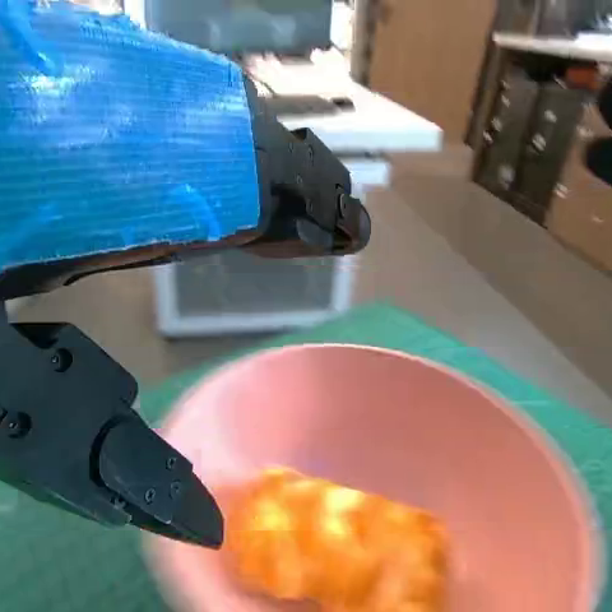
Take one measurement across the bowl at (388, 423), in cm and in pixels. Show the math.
Real span ≈ 19.6 cm
Edge pixels: (209, 377), (602, 563)
Apparent span = √((602 − 209)² + (563 − 377)²) = 435 px
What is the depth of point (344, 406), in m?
0.328
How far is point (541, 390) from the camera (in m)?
0.432
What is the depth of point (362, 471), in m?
0.324
